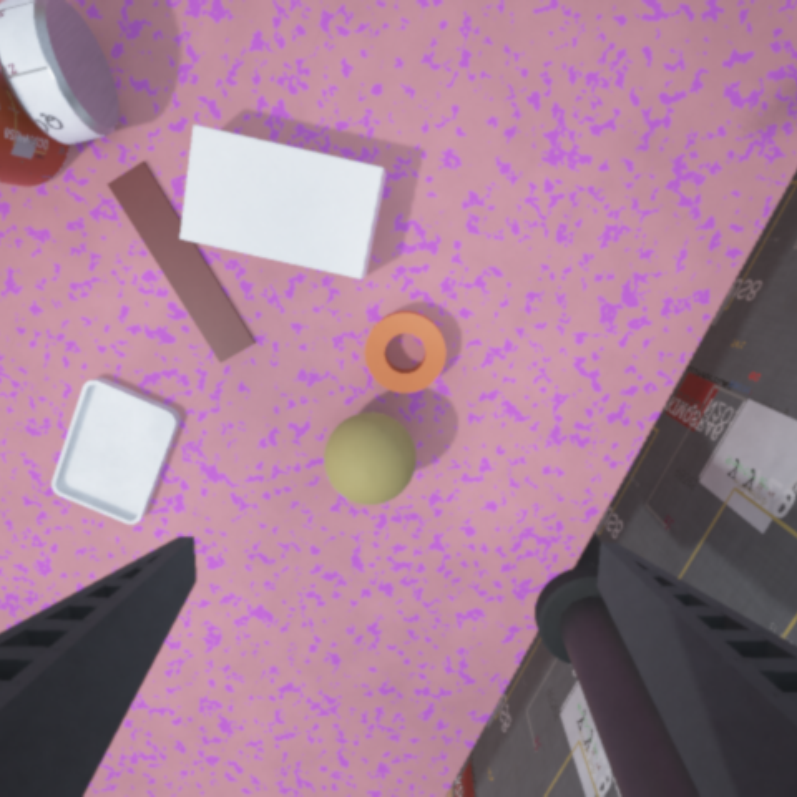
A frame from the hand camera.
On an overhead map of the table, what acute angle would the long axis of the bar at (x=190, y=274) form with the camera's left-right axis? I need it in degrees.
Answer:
61
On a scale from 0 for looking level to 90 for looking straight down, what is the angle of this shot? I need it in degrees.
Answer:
76
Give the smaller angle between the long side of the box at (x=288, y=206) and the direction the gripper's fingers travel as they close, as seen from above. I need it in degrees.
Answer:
12
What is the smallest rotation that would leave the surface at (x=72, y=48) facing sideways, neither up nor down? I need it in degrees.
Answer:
0
